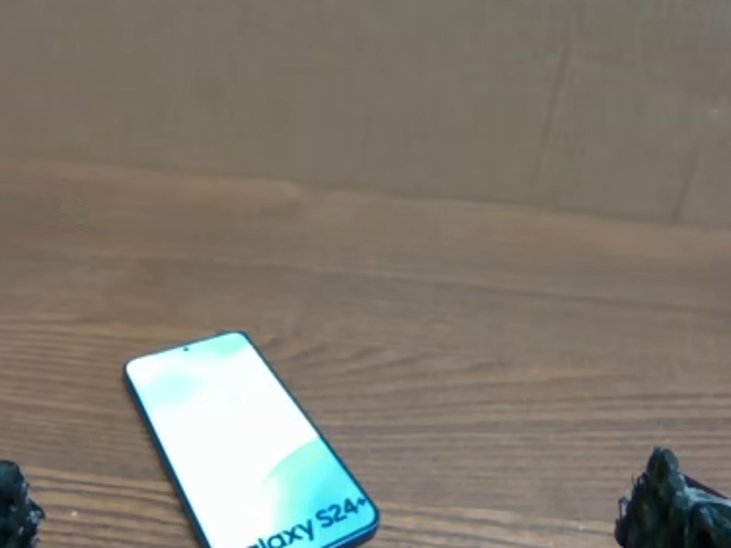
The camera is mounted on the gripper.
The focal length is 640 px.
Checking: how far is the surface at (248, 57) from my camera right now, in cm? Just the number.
57.1
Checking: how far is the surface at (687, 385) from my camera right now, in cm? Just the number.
40.5
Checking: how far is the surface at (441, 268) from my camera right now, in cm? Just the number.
50.2
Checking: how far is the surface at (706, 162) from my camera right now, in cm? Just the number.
61.1
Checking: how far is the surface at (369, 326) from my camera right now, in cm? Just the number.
42.3
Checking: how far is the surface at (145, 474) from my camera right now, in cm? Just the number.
29.7
